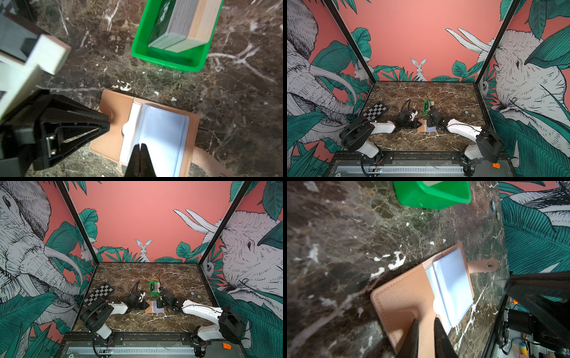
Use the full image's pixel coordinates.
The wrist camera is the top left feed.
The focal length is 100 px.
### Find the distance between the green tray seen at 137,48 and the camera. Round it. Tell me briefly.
Estimated at 6 inches.

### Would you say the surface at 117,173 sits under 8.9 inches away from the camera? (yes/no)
Yes

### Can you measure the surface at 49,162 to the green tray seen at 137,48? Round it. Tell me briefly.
Close to 7 inches.

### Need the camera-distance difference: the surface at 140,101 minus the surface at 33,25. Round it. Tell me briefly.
3 inches, approximately.

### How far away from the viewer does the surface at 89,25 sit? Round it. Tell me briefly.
Its depth is about 9 inches.

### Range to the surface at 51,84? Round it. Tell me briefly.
Depth: 9 inches.

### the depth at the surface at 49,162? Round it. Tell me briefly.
Roughly 4 inches from the viewpoint.

